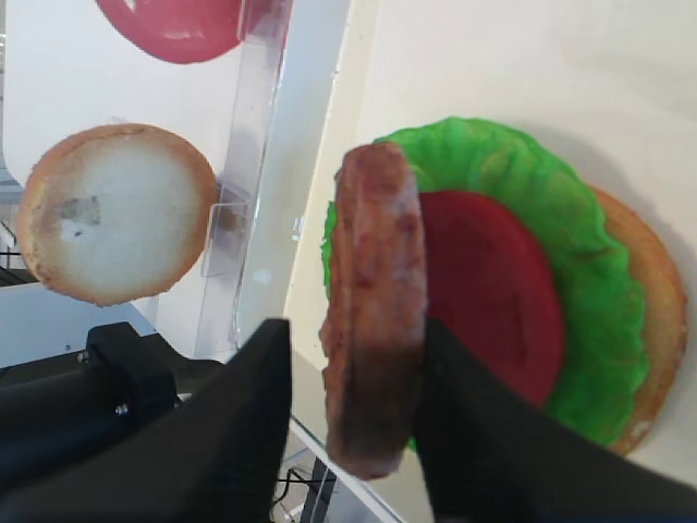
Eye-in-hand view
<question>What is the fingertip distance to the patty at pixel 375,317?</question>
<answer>0.6 inches</answer>
